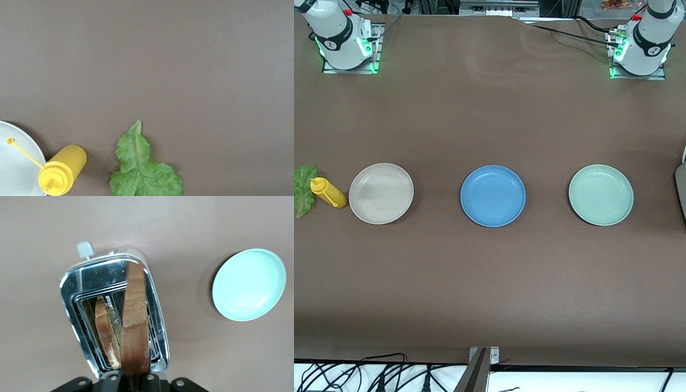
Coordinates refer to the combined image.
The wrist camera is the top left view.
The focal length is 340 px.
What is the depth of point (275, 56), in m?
0.568
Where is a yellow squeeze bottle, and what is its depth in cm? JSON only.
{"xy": [60, 171], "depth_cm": 43.7}
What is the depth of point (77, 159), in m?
0.513
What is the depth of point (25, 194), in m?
0.587
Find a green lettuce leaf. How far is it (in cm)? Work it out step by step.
Pixel: (146, 181)
Edges: (113, 194), (157, 162)
Apparent size = sqrt((157 - 113)^2 + (194 - 162)^2) = 54 px
True size: about 9.3 cm
Depth = focal length * true size / apparent size = 340 * 9.3 / 54 = 58.6 cm
